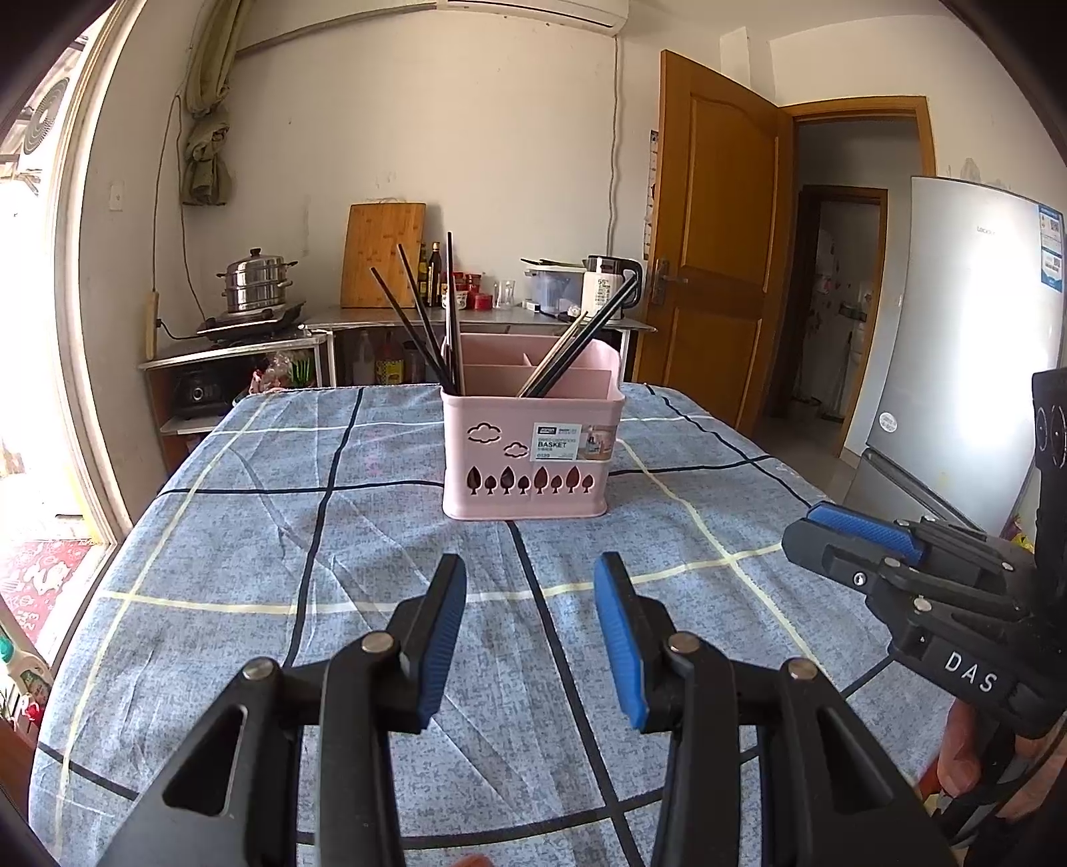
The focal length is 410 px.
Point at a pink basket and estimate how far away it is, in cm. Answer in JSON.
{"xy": [517, 455], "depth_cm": 32.8}
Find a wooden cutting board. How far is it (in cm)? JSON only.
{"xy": [379, 227], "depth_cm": 133.3}
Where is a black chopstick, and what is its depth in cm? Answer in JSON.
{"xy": [446, 383], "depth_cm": 31.0}
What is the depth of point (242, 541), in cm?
27.4
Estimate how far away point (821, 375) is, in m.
3.01
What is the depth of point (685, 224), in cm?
131.6
